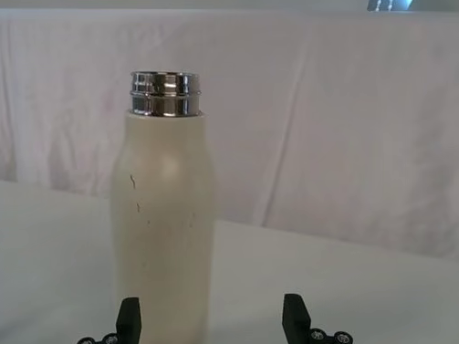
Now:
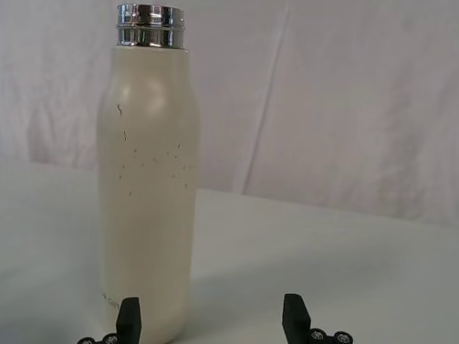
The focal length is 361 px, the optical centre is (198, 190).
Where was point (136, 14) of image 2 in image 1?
[150, 84]
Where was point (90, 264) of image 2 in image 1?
[105, 309]
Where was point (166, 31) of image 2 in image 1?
[181, 100]
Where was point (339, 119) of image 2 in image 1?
[363, 151]
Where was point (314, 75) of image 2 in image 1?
[336, 106]
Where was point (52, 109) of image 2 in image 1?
[72, 136]
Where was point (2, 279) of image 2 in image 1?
[17, 326]
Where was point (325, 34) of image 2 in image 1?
[348, 64]
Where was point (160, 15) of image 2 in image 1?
[174, 84]
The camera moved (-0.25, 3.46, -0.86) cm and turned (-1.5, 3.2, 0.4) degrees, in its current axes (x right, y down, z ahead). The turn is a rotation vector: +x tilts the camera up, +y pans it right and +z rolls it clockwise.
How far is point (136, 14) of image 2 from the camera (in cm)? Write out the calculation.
In image 1: (150, 84)
Lens distortion: small
Without the rotation = (150, 84) rotated by (1.5, -3.2, -0.4) degrees = (128, 73)
Shift in y = 73 − 14 = 59 px
Pixels from centre = 73 − 190 = -117 px
Depth = (focal length × move down − pixels from centre × move ahead) ÷ shift = (361 × 3.46 − (-117) × (-0.86)) ÷ 59 = (1249.06 − 100.62) ÷ 59 = 1148.44 ÷ 59 = 19.5 cm
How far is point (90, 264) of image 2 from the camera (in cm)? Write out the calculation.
In image 1: (105, 309)
Lens distortion: small
Without the rotation = (105, 309) rotated by (1.5, -3.2, -0.4) degrees = (85, 301)
Shift in y = 301 − 264 = 37 px
Pixels from centre = 301 − 190 = 111 px
Depth = (focal length × move down − pixels from centre × move ahead) ÷ shift = (361 × 3.46 − 111 × (-0.86)) ÷ 37 = (1249.06 − (-95.46)) ÷ 37 = 1344.52 ÷ 37 = 36.3 cm
